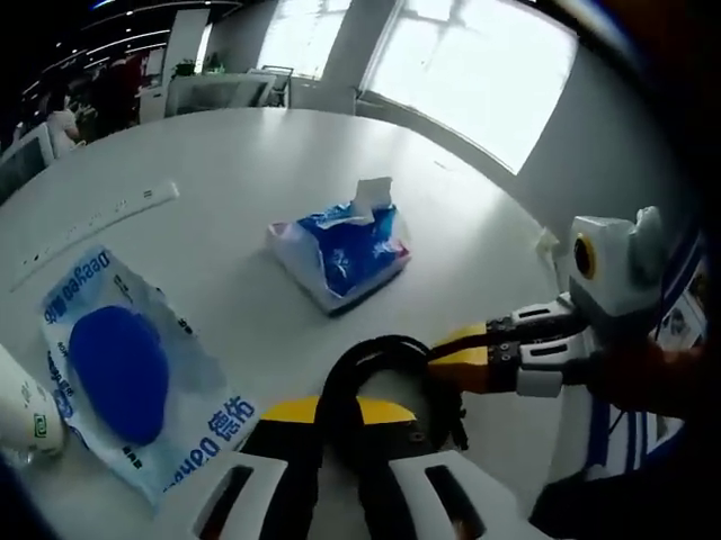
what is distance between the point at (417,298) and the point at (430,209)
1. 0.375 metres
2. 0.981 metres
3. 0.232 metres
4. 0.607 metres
3.
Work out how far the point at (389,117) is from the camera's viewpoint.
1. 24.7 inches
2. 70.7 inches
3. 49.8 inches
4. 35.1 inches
2.
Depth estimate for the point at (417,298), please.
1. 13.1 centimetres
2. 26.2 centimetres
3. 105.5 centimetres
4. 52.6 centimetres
2.
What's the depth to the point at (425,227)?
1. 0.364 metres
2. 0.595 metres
1.
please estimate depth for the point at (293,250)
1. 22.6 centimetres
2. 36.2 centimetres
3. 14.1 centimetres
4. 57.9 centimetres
1.
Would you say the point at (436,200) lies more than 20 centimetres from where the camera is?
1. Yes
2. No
1.
